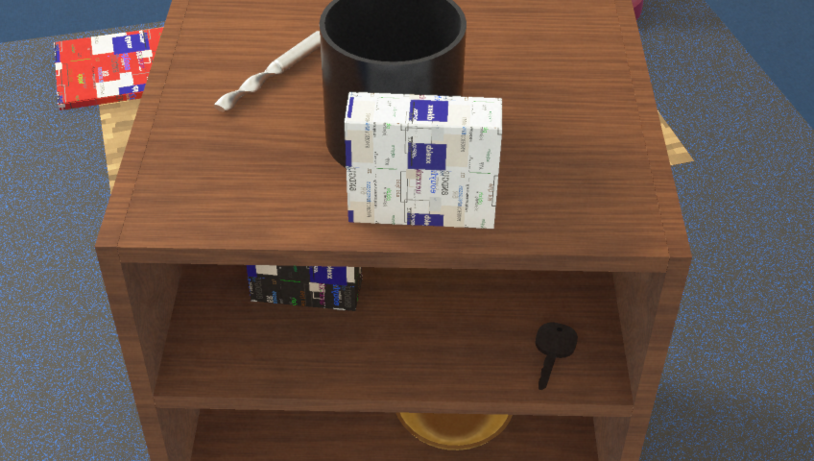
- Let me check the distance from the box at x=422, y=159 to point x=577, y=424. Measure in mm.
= 344
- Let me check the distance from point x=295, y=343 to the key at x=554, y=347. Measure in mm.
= 171
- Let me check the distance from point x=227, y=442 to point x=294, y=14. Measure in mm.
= 322
